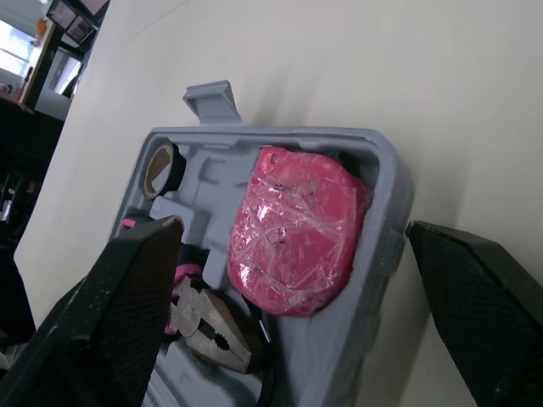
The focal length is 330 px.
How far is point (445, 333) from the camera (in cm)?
8.0
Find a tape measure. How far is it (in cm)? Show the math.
Position in the image: (298, 246)
Opposite edges: (275, 315), (316, 154)
Apparent span = √((316 - 275)² + (315 - 154)²) = 166 px
Actual span ≈ 5.4 cm
Distance = focal length × actual span / apparent span = 330 × 5.4 / 166 = 10.7 cm
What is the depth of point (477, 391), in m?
0.069
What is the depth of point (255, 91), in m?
0.183
